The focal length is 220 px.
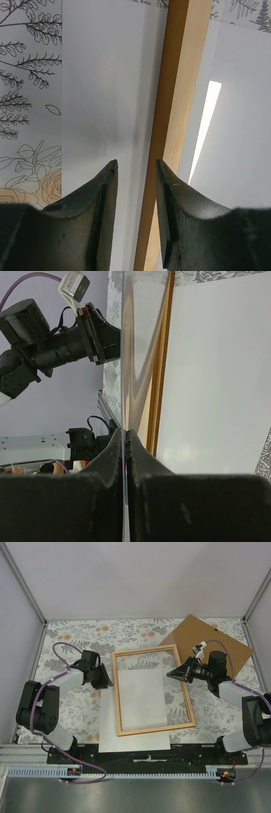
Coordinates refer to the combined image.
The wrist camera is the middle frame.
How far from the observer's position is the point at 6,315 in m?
0.334

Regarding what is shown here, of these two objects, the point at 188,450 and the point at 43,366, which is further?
the point at 43,366

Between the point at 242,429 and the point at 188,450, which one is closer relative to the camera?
the point at 242,429

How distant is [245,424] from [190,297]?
0.623 feet

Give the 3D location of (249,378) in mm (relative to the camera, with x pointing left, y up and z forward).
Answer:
(-115, 28, 227)

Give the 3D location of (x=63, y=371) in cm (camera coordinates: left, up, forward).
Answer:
(26.9, 13.0, 81.8)

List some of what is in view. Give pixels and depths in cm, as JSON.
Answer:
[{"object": "rail", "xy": [163, 355], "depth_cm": 37.8}]

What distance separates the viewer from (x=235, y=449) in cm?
24.9

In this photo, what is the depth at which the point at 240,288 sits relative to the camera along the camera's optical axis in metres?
0.231

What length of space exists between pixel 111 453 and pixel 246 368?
191 mm

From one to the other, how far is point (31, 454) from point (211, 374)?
0.453 metres

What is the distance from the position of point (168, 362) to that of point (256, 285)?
0.177 m

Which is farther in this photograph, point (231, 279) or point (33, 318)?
point (33, 318)

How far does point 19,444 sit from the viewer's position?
20.45 inches

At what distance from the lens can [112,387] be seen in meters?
0.710

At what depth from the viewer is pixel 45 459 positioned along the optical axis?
55.4cm

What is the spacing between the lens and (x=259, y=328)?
213mm

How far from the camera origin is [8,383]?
1.299ft
